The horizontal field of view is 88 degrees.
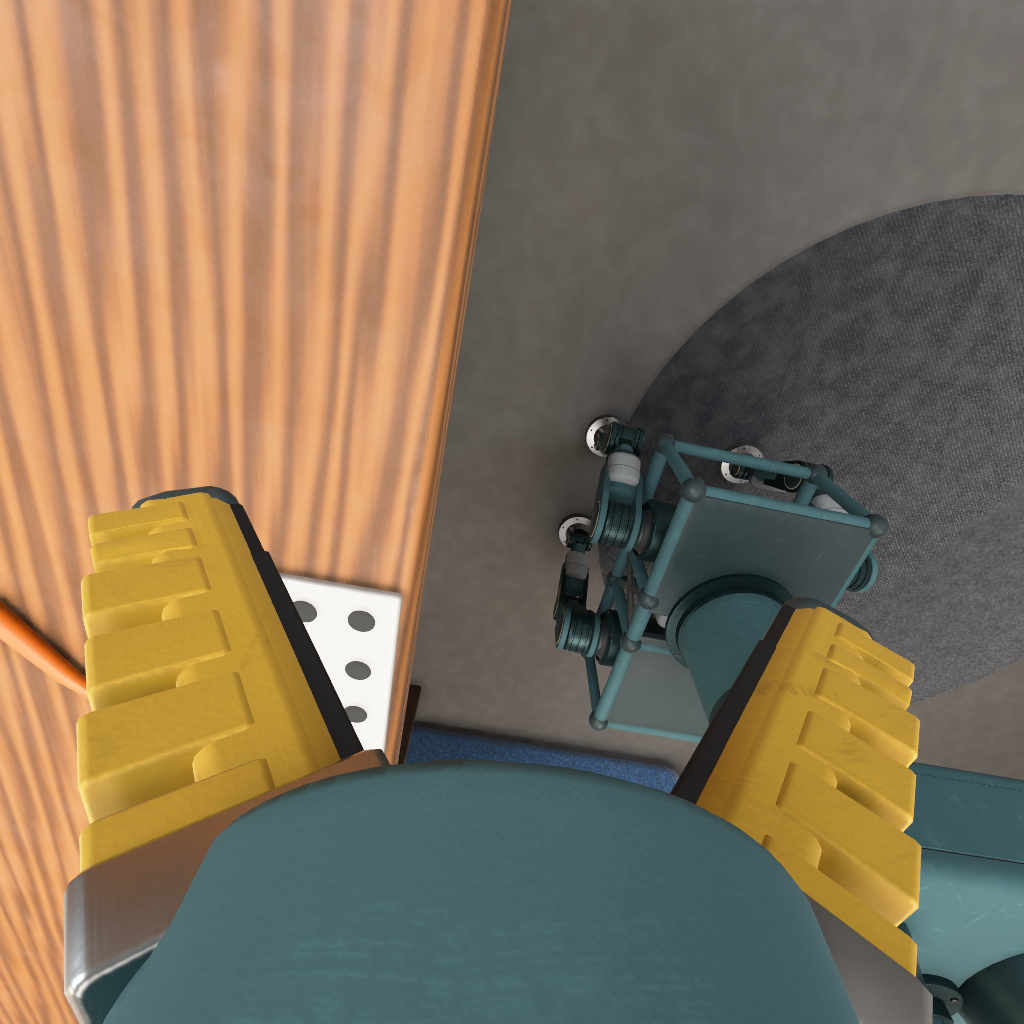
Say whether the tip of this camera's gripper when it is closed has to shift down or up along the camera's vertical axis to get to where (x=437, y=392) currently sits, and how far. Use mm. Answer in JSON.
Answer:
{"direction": "up", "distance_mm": 98}

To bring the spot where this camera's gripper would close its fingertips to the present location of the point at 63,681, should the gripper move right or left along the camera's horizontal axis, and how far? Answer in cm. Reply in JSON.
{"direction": "left", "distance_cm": 38.5}

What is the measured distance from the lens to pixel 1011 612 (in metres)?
1.386

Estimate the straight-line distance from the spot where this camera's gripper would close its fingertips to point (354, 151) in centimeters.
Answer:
27.7

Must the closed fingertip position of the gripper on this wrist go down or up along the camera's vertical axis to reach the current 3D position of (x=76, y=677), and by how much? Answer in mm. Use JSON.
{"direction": "down", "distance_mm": 125}

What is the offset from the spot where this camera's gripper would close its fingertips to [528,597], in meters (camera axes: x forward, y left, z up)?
(1.297, -0.045, -0.211)

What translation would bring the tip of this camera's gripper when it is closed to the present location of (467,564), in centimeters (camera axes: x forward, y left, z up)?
(125.1, 11.6, -11.7)

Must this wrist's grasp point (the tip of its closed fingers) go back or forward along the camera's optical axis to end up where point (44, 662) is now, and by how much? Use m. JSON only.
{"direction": "forward", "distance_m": 0.325}

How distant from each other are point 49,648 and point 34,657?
0.037 feet

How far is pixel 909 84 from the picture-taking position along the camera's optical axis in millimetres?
878

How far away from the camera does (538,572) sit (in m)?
1.373

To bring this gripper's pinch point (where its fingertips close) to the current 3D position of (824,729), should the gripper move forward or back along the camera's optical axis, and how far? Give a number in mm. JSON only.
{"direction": "back", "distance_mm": 39}

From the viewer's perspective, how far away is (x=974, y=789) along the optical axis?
0.417m

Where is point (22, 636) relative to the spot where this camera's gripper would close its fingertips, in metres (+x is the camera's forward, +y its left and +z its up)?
(0.315, 0.403, -0.083)

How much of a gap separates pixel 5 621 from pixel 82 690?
8.4 cm

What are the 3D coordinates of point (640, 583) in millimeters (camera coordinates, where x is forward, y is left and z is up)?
(824, -202, -112)

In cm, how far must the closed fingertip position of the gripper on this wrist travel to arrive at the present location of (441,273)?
24.9

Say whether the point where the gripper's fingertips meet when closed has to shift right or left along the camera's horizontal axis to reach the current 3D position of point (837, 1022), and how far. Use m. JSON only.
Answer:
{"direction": "right", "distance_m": 0.024}

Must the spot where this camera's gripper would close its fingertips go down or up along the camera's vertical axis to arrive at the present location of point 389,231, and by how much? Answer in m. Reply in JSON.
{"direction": "up", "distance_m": 0.177}
